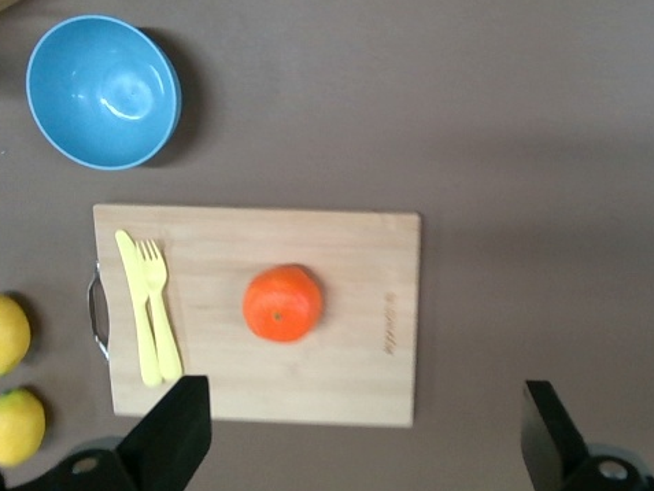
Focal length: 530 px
Of the blue bowl at pixel (x=102, y=82) and the orange at pixel (x=284, y=298), which is physically wider?
(1) the blue bowl (2) the orange
=> 1
In the photo, is the orange at pixel (x=284, y=298) right or left of the blue bowl at pixel (x=102, y=82)?
(1) right (2) left
=> 1
Which vertical direction in the frame gets the orange at pixel (x=284, y=298) over to the blue bowl at pixel (x=102, y=82)?
(1) down (2) up
=> 2
